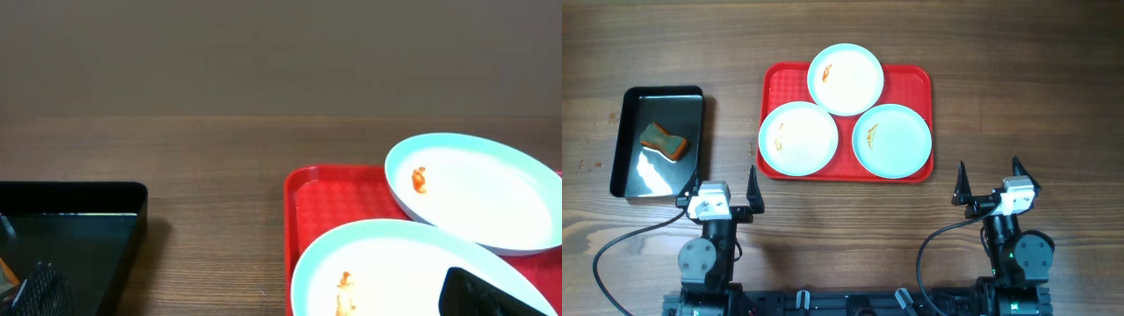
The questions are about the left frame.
**Is it a move to the right to line the TCP up with the back plate at (485, 192)? Return a boolean.**
true

**what's the side-to-side gap from the fingers to the tray at (307, 215)
I need it in centimetres.**
5.3 to the right

**The tray at (307, 215): how far in front of the fingers, along the direction the hand points (centimetres)? Digits only.**
25.1

**Compute the distance along the gripper's forward axis from the finger tips to the back plate at (485, 192). I need it in centimetres. Digits only.**
27.6

